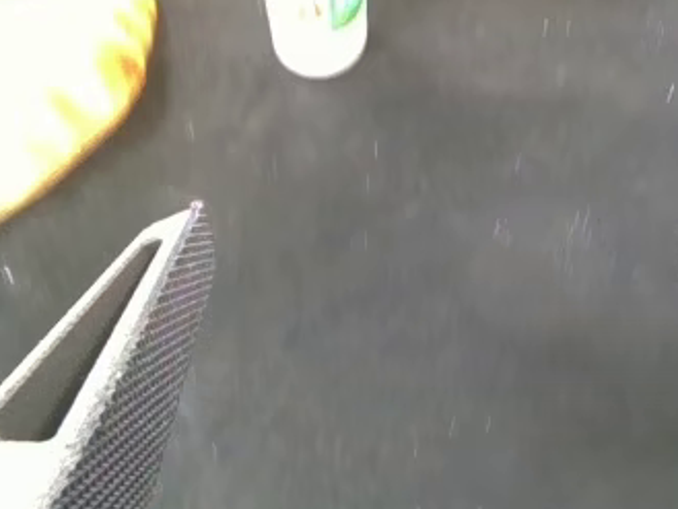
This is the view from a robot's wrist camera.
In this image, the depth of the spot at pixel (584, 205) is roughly 31.6 cm.
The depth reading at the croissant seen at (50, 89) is 32.4 cm.
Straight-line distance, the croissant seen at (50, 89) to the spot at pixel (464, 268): 20.8 cm.
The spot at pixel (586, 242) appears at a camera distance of 30.7 cm.
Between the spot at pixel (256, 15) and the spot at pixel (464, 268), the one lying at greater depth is the spot at pixel (256, 15).
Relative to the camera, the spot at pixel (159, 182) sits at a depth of 33.7 cm.
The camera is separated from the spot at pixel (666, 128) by 33.5 cm.
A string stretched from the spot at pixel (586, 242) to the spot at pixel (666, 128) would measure 8.6 cm.
